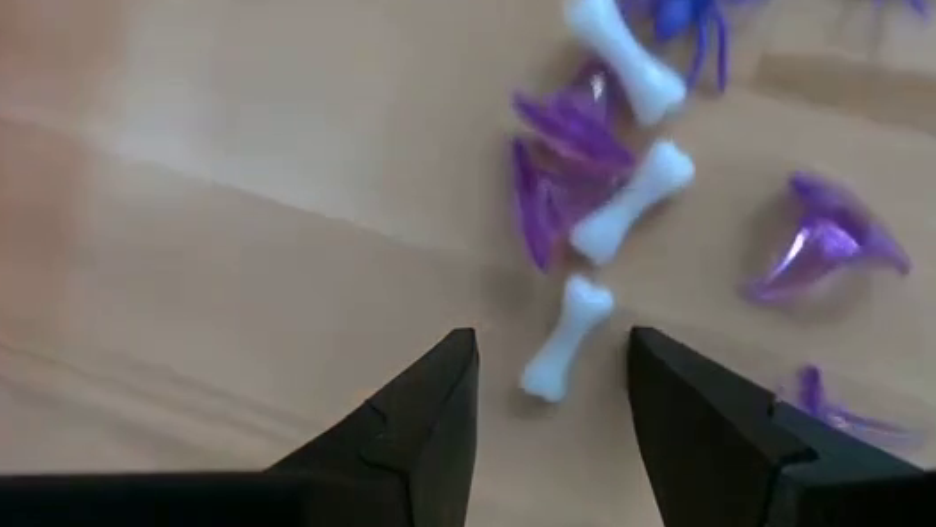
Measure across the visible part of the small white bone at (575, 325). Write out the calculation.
True size ≈ 2.5 cm
Endpoints: (541, 397), (594, 286)
Apparent size = √((594 - 541)² + (397 - 286)²) = 123 px
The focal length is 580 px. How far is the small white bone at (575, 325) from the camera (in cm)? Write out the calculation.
Distance from the camera = focal length · true size / apparent size = 580 · 2.5 / 123 = 11.8 cm
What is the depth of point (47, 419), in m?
0.145
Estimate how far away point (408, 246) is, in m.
0.118
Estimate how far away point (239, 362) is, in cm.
13.0
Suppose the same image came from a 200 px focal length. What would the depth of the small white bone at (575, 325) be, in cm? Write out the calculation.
Distance from the camera = focal length · true size / apparent size = 200 · 2.5 / 123 = 4.1 cm
